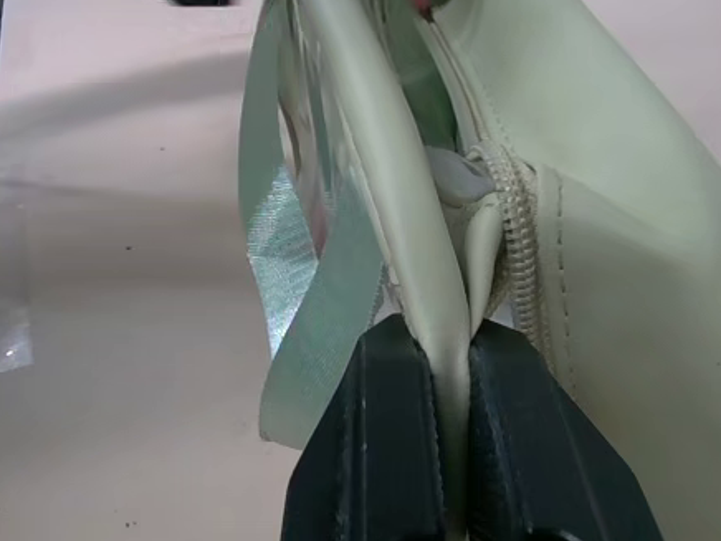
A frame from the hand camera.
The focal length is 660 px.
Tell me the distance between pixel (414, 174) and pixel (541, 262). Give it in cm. Going straight from pixel (414, 174) to pixel (541, 262) covers 2.2cm.
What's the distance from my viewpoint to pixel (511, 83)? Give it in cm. The z-distance from the camera to pixel (511, 83) is 13.7cm.
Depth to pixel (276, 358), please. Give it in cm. The range from the camera to pixel (276, 358) is 14.3cm.
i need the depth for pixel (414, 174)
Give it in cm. From where the picture was taken, pixel (414, 174) is about 9.1cm away.
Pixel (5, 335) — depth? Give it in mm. The estimated depth of pixel (5, 335) from the camera is 297mm.
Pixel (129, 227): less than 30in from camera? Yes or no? Yes.
